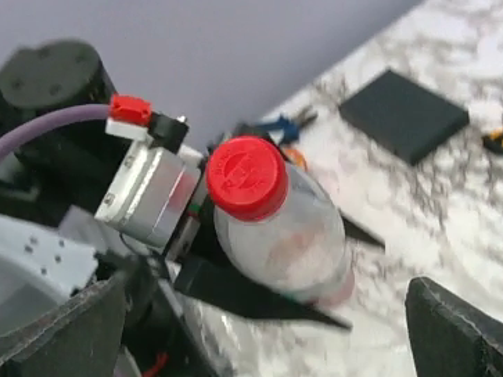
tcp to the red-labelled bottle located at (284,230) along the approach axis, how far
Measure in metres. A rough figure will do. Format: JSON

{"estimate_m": 0.08}

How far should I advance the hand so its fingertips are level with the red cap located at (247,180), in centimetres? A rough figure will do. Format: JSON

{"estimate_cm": 7}

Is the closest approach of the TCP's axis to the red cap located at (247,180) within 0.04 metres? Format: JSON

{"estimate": true}

